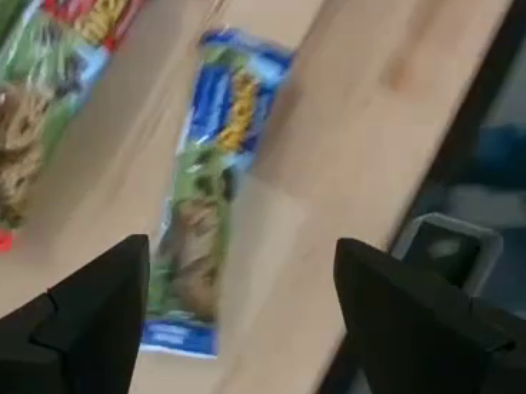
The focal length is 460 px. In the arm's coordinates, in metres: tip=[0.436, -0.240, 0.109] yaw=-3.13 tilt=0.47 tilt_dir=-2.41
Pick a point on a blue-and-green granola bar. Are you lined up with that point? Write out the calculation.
Blue-and-green granola bar: pixel (206, 192)
Going straight down, the gripper lands at: (163, 220)
Gap right in the picture ~ 0.015 m
Gap up in the picture ~ 0.011 m
Picture right, in the arm's axes = (cos(yaw), sin(yaw)) = (cos(-3.13), sin(-3.13)) = (-1.000, -0.012)
Picture up, in the arm's axes = (-sin(yaw), cos(yaw)) = (0.012, -1.000)
Move = gap right * picture right + gap up * picture up = 0.015 * (-1.000, -0.012) + 0.011 * (0.012, -1.000) = (-0.015, -0.011) m
New position = tip + move = (0.436, -0.240) + (-0.015, -0.011) = (0.421, -0.251) m
Length of the move = sqrt((-0.015)**2 + (-0.011)**2) = 0.019 m
Lined up (within 0.02 m)? 0.019 < 0.02, so yes
